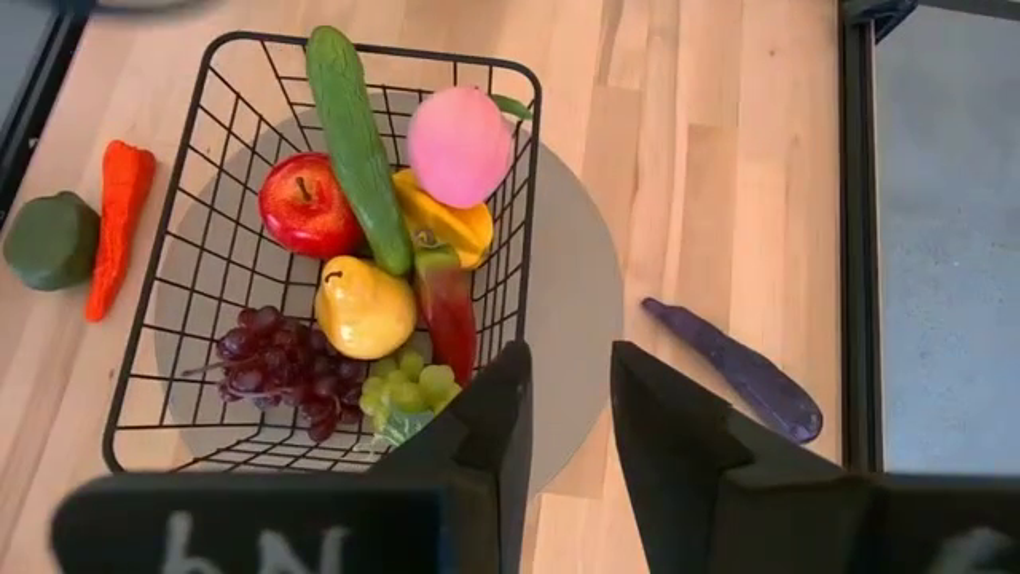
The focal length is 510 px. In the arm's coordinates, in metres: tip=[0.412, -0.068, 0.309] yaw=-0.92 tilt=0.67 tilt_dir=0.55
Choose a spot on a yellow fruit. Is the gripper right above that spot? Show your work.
Yellow fruit: at (367, 318)
Going straight down, the gripper lands at: (490, 425)
Error right in the image ≈ -0.090 m
Error up in the image ≈ 0.070 m
Image right, in the arm's axes = (cos(yaw), sin(yaw)) = (cos(-0.92), sin(-0.92)) = (0.606, -0.796)
Image up, in the arm's axes = (-sin(yaw), cos(yaw)) = (0.796, 0.606)
Move = error right * image right + error up * image up = -0.090 * (0.606, -0.796) + 0.070 * (0.796, 0.606) = (0.001, 0.114) m
New position = tip + move = (0.412, -0.068) + (0.001, 0.114) = (0.413, 0.046) m
Length of the move = sqrt(0.001^2 + 0.114^2) = 0.114 m
Lined up (within 0.02 m)? 0.114 >= 0.02, so no
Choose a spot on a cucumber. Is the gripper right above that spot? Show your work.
Cucumber: at (356, 149)
Going straight down, the gripper lands at: (490, 425)
Error right in the image ≈ -0.095 m
Error up in the image ≈ 0.172 m
Image right, in the arm's axes = (cos(yaw), sin(yaw)) = (cos(-0.92), sin(-0.92)) = (0.606, -0.796)
Image up, in the arm's axes = (-sin(yaw), cos(yaw)) = (0.796, 0.606)
Move = error right * image right + error up * image up = -0.095 * (0.606, -0.796) + 0.172 * (0.796, 0.606) = (0.079, 0.180) m
New position = tip + move = (0.412, -0.068) + (0.079, 0.180) = (0.491, 0.112) m
Length of the move = sqrt(0.079^2 + 0.180^2) = 0.197 m
Lined up (within 0.02 m)? 0.197 >= 0.02, so no
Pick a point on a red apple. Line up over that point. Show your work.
Red apple: at (306, 212)
Going straight down, the gripper lands at: (490, 425)
Error right in the image ≈ -0.137 m
Error up in the image ≈ 0.145 m
Image right, in the arm's axes = (cos(yaw), sin(yaw)) = (cos(-0.92), sin(-0.92)) = (0.606, -0.796)
Image up, in the arm's axes = (-sin(yaw), cos(yaw)) = (0.796, 0.606)
Move = error right * image right + error up * image up = -0.137 * (0.606, -0.796) + 0.145 * (0.796, 0.606) = (0.032, 0.197) m
New position = tip + move = (0.412, -0.068) + (0.032, 0.197) = (0.444, 0.129) m
Length of the move = sqrt(0.032^2 + 0.197^2) = 0.200 m
Lined up to begin with (within 0.02 m)? 0.200 >= 0.02, so no
